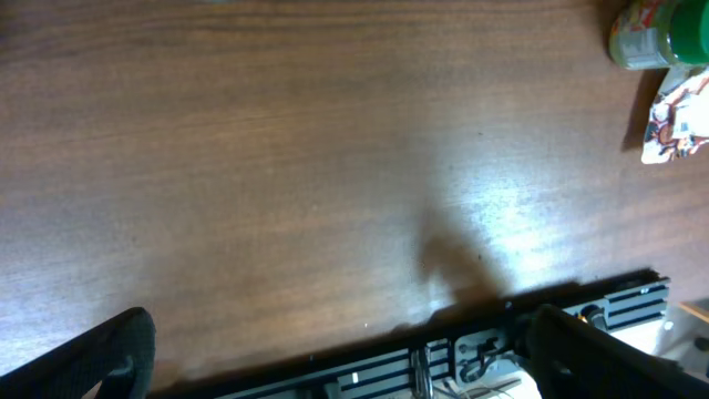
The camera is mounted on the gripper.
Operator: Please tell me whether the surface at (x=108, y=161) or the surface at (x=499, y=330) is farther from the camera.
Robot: surface at (x=499, y=330)
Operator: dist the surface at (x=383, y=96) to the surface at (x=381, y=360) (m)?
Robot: 0.274
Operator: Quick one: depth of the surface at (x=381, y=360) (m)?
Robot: 0.388
